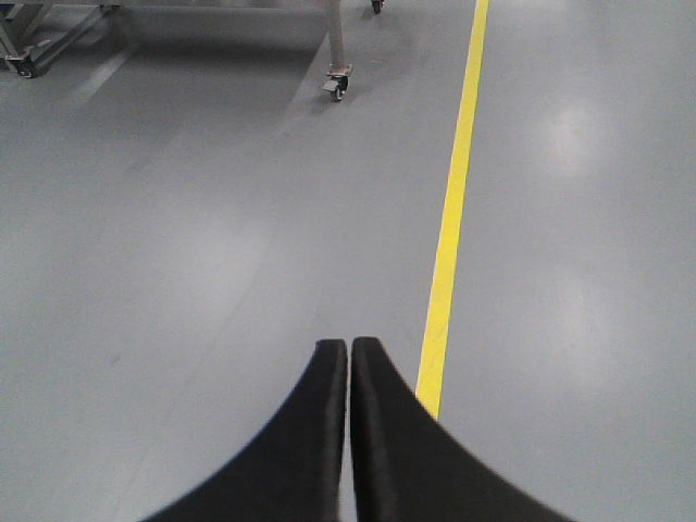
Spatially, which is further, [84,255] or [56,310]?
[84,255]

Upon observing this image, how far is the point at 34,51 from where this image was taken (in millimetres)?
2465

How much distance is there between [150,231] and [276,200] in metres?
0.39

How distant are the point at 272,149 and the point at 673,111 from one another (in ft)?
4.52

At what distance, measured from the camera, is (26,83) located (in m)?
2.35

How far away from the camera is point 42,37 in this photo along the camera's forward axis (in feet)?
8.65

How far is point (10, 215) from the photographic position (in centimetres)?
174.5

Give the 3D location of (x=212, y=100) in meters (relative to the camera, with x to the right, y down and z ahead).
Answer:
(-0.537, -0.564, 2.135)

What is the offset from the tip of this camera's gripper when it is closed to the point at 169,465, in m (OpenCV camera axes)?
(-0.378, 0.441, 1.022)

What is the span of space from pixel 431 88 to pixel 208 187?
928 mm

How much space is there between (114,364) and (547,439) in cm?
101.0

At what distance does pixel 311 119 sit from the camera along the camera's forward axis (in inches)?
78.24

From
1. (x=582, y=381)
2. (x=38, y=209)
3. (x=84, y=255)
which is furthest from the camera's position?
(x=38, y=209)

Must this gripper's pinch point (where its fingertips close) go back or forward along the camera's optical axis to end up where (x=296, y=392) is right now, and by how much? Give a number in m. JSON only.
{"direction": "back", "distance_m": 0.020}

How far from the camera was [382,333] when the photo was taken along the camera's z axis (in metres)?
1.32

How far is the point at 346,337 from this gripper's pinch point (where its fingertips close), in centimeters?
121.8

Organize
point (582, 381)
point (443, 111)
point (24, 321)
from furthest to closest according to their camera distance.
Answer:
point (443, 111) → point (24, 321) → point (582, 381)

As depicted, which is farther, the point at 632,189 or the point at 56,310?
the point at 632,189

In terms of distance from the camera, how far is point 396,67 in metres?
2.19

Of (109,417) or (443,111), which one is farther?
(443,111)

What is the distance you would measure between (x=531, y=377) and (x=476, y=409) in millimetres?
149

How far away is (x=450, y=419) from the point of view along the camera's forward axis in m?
1.16

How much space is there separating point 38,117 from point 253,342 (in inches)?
58.16

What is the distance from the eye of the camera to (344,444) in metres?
0.10

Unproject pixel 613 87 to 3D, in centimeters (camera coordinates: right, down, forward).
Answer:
(96.7, -56.7, 197.9)

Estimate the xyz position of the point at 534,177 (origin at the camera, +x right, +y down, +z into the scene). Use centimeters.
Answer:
(57.5, -20.2, 167.1)

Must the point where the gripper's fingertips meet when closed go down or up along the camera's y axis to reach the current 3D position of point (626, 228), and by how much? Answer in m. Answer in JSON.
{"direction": "up", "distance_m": 0.069}
